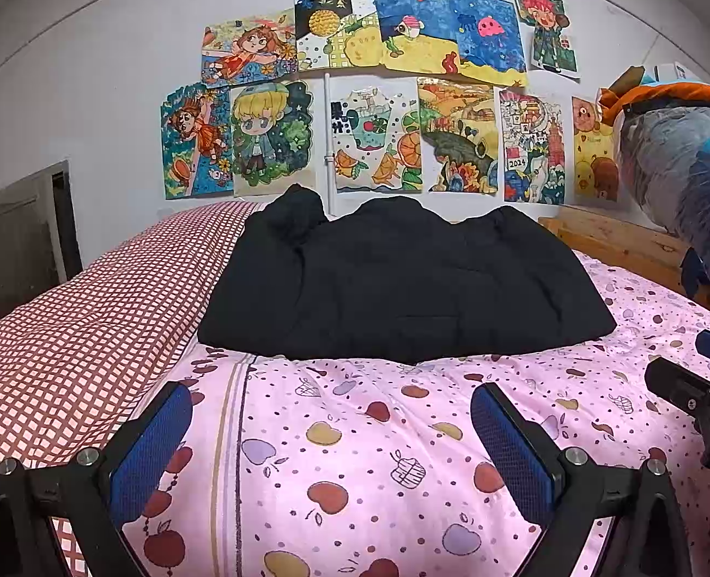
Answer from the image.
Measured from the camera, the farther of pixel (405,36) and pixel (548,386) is pixel (405,36).
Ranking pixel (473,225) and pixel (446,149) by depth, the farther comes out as pixel (446,149).
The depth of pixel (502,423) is 92 mm.
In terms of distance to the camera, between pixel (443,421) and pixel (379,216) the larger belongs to pixel (379,216).
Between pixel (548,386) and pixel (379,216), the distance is 291 mm.
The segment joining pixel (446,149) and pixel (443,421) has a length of 891 mm.
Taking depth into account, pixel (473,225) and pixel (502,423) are 443 mm apart.
